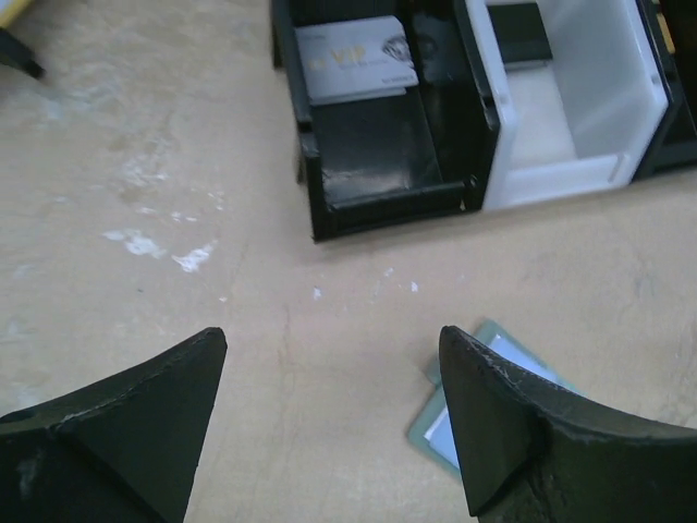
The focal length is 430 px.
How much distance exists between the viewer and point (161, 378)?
96 millimetres

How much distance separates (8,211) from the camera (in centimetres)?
27.6

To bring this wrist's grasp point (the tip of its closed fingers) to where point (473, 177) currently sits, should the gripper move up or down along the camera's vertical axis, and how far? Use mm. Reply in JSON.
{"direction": "up", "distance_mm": 83}

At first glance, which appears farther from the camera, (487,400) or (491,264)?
(491,264)

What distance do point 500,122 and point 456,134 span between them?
4.1cm

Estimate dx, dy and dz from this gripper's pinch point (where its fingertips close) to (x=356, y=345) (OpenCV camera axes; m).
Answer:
(0.010, 0.032, 0.150)

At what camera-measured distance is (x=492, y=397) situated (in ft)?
0.31

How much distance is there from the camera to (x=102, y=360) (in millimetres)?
272

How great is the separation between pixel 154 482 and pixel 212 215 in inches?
8.91

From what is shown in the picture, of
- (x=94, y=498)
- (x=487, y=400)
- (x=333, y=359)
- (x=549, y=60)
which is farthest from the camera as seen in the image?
(x=549, y=60)

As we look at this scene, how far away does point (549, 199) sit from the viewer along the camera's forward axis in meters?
0.34

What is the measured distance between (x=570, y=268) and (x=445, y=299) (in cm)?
10.7

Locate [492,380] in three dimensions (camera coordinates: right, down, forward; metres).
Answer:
(0.031, 0.026, 0.094)

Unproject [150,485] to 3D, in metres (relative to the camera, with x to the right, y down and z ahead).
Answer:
(-0.044, 0.048, 0.091)

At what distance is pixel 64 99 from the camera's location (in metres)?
0.29

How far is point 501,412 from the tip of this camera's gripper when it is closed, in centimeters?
7.2

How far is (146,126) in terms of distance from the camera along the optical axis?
0.30 meters

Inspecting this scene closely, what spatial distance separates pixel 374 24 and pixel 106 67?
199 millimetres

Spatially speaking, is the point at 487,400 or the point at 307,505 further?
the point at 307,505

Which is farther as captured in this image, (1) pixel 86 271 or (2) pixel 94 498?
(1) pixel 86 271

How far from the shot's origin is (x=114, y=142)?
29.3cm

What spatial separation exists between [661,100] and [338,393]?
287mm

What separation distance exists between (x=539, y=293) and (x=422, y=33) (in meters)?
0.21

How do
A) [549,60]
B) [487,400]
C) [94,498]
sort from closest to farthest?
[94,498], [487,400], [549,60]

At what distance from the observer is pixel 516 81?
0.35 m

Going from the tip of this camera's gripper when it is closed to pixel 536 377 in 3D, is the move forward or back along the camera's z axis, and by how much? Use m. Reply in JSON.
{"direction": "back", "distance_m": 0.052}

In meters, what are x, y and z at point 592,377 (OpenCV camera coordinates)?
(0.183, 0.086, 0.322)
